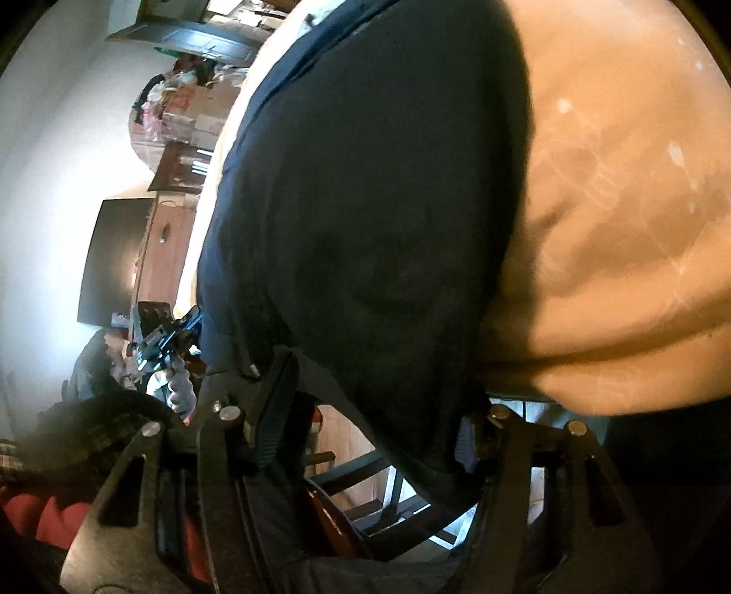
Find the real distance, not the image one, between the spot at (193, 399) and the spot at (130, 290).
Best guess: 143.7 centimeters.
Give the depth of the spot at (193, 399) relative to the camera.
Maybe 38.8 centimeters.
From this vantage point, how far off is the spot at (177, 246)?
131.6 centimeters or so.
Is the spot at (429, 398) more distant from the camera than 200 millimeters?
no
